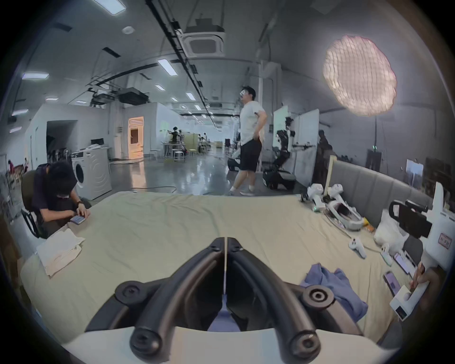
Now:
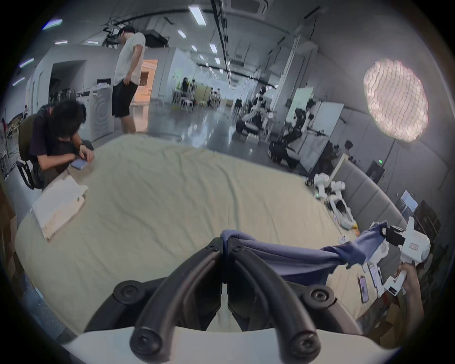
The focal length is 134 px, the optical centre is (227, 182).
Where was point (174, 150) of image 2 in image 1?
[161, 200]
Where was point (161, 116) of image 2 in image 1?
[156, 171]
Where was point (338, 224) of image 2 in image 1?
[345, 229]
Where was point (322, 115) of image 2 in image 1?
[303, 128]
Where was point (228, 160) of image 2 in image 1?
[214, 200]
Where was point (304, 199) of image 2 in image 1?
[300, 217]
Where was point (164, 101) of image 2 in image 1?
[157, 155]
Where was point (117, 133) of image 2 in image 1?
[115, 190]
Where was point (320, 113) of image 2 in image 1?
[301, 127]
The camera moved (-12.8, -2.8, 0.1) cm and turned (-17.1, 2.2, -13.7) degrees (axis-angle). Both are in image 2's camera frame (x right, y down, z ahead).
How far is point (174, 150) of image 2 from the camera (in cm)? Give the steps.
Match in image 1: (161, 200)
Lens distortion: too large to triangulate
Estimated depth ≈ 82.1 cm
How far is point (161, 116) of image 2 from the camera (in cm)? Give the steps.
Match in image 1: (156, 171)
Lens distortion: too large to triangulate
Estimated depth ≈ 333.6 cm
